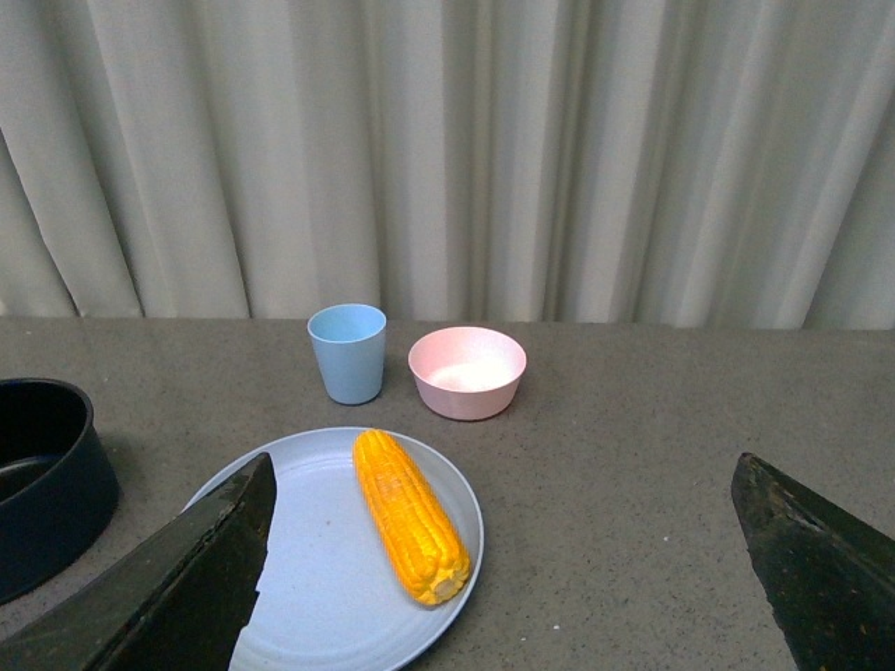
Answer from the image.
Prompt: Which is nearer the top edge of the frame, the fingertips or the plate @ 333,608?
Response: the fingertips

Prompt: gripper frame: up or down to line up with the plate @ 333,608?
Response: down

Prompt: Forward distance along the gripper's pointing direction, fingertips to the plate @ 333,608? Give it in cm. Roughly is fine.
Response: 16 cm

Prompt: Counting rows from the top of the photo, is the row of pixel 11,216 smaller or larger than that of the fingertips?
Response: smaller

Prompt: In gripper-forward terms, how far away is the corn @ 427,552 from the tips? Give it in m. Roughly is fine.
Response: 0.17 m

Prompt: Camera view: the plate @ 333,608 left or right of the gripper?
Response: left

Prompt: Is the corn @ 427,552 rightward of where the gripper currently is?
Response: no

